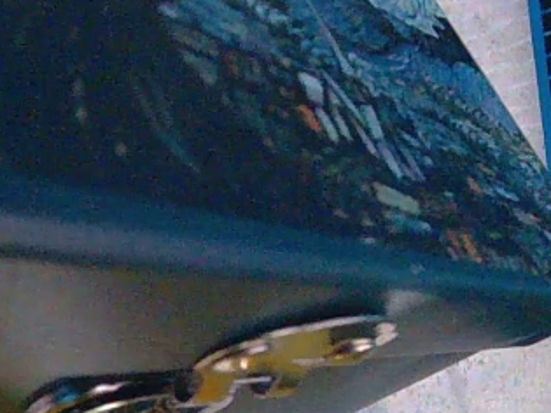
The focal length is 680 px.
Q: Tell me if point [487, 4] is beyond 98 centimeters from the camera.
A: no
Q: From the camera, how far is point [100, 408]? A rough figure will do.
A: 8 centimeters
Q: From the camera's point of view, which is nearer: point [530, 7] or point [67, 389]?
A: point [67, 389]
Q: Which sits in front relative to the camera, point [550, 387] or point [60, 387]?
A: point [60, 387]
